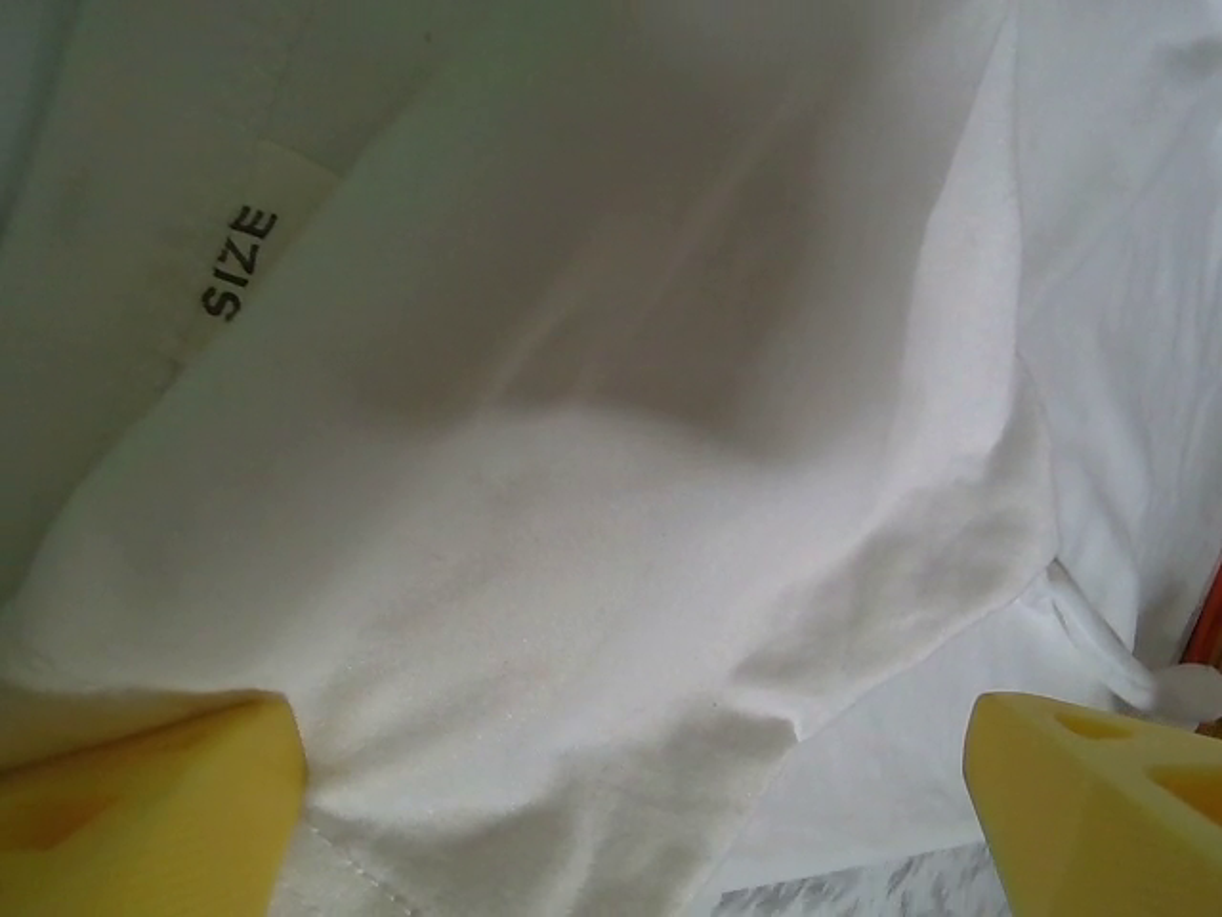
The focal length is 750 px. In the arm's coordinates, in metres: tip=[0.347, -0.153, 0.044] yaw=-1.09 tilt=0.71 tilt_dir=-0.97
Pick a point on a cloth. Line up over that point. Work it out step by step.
Cloth: at (573, 533)
Where the gripper would land: (529, 650)
Offset right in the picture ≈ 0.010 m
Offset up in the picture ≈ 0.015 m
Picture right, in the arm's axes = (cos(yaw), sin(yaw)) = (cos(-1.09), sin(-1.09)) = (0.462, -0.887)
Picture up, in the arm's axes = (-sin(yaw), cos(yaw)) = (0.887, 0.462)
Move = offset right * picture right + offset up * picture up = 0.010 * (0.462, -0.887) + 0.015 * (0.887, 0.462) = (0.018, -0.002) m
New position = tip + move = (0.347, -0.153) + (0.018, -0.002) = (0.365, -0.155) m
Distance to move = sqrt(0.018^2 + (-0.002)^2) = 0.018 m
Already lined up (within 0.02 m)? 0.018 < 0.02, so yes
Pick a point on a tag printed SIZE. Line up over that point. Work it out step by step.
Tag printed SIZE: at (237, 262)
Where the gripper would land: (529, 650)
Offset right in the picture ≈ -0.028 m
Offset up in the picture ≈ 0.057 m
Picture right, in the arm's axes = (cos(yaw), sin(yaw)) = (cos(-1.09), sin(-1.09)) = (0.462, -0.887)
Picture up, in the arm's axes = (-sin(yaw), cos(yaw)) = (0.887, 0.462)
Move = offset right * picture right + offset up * picture up = -0.028 * (0.462, -0.887) + 0.057 * (0.887, 0.462) = (0.038, 0.051) m
New position = tip + move = (0.347, -0.153) + (0.038, 0.051) = (0.385, -0.102) m
Distance to move = sqrt(0.038^2 + 0.051^2) = 0.064 m
Already lined up (within 0.02 m)? 0.064 >= 0.02, so no
